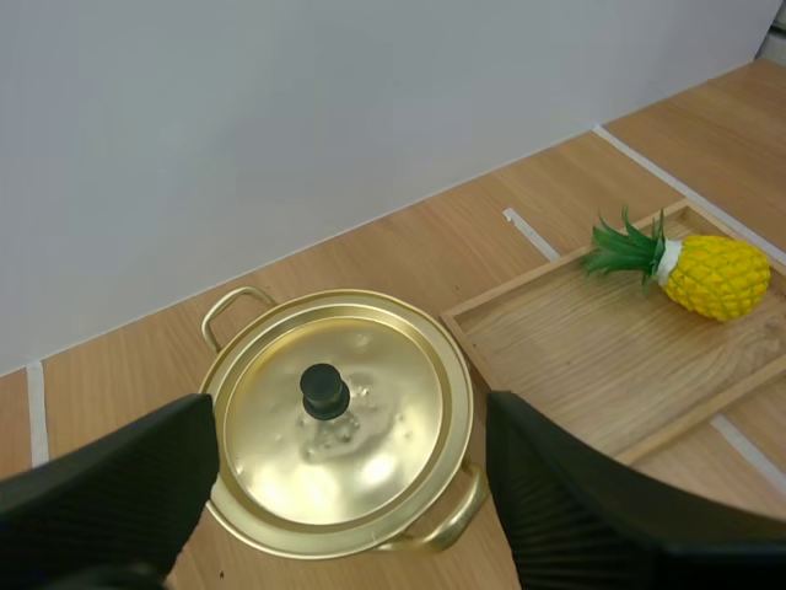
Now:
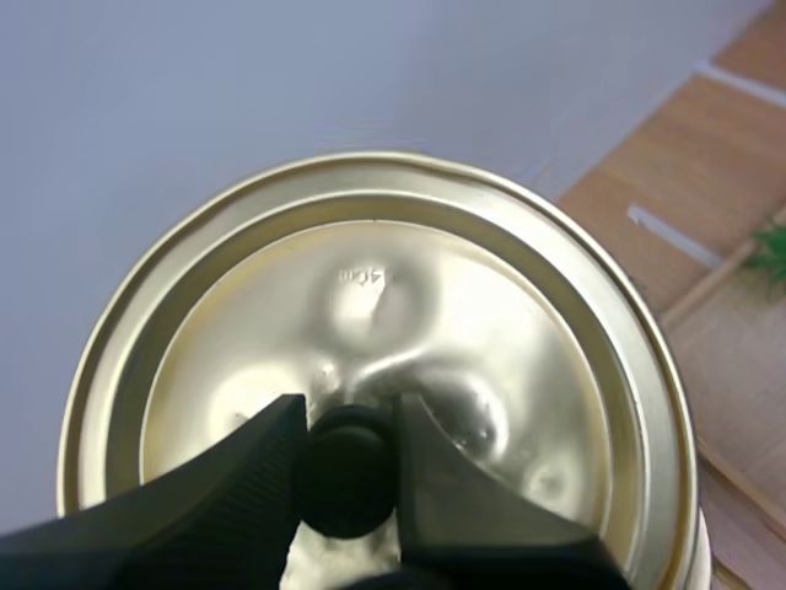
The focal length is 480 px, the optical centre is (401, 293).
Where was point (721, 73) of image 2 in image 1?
[607, 135]
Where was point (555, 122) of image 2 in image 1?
[457, 103]
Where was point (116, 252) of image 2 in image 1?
out of view
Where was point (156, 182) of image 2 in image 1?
out of view
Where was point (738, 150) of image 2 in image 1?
[603, 189]
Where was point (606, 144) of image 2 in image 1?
[502, 156]
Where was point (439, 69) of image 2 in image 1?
out of view
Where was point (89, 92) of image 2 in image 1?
out of view
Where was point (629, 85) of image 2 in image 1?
[529, 107]
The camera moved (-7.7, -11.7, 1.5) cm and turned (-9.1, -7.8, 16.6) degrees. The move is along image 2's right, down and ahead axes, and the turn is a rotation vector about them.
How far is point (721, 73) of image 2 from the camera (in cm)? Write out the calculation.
Same point in image 1: (607, 135)
Lens distortion: small
Corrected for the turn = (607, 135) rotated by (9.1, 7.8, -16.6) degrees = (634, -41)
Shift in y = -41 − 73 = -114 px
Pixels from centre = -41 − 293 = -334 px
Depth = (focal length × move down − pixels from centre × move ahead) / shift = (480 × (-11.7) − (-334) × 1.5) / (-114) = (-5616 − (-501)) / (-114) = -5115 / (-114) = 44.9 cm
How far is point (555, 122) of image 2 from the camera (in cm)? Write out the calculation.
Same point in image 1: (457, 103)
Lens distortion: small
Corrected for the turn = (457, 103) rotated by (9.1, 7.8, -16.6) degrees = (456, -15)
Shift in y = -15 − 122 = -137 px
Pixels from centre = -15 − 293 = -308 px
Depth = (focal length × move down − pixels from centre × move ahead) / shift = (480 × (-11.7) − (-308) × 1.5) / (-137) = (-5616 − (-462)) / (-137) = -5154 / (-137) = 37.6 cm
